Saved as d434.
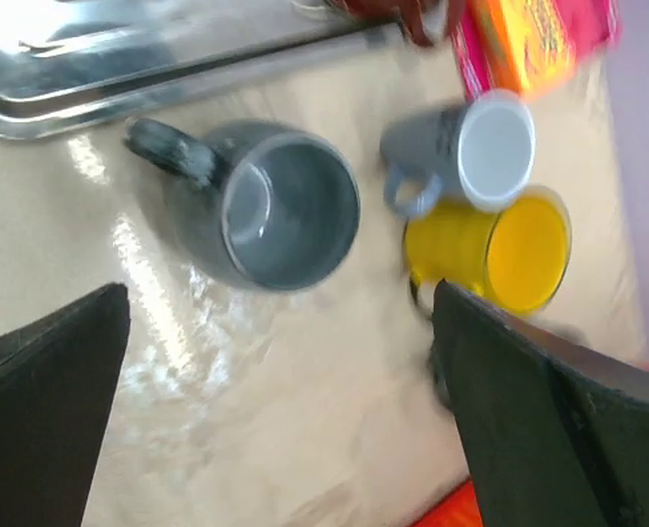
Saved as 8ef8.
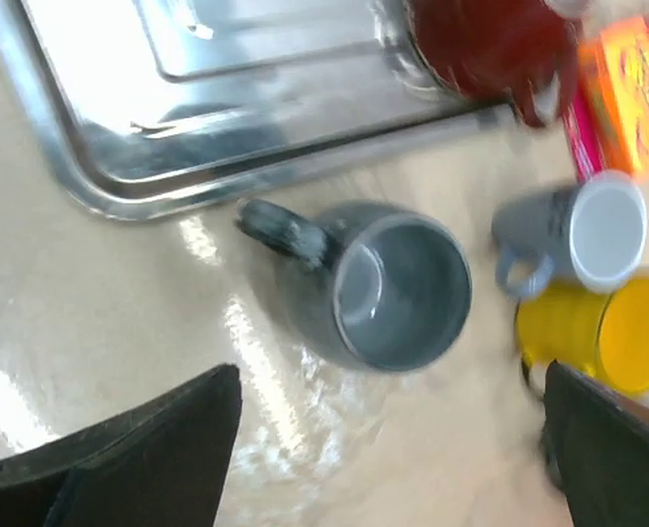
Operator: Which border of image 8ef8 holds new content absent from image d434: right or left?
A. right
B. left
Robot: B.
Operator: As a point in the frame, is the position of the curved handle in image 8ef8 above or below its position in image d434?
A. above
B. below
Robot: B.
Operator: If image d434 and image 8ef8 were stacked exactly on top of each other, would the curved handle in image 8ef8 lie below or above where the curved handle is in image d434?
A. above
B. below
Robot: B.
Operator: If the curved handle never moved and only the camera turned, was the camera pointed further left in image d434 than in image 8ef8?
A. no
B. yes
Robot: A.
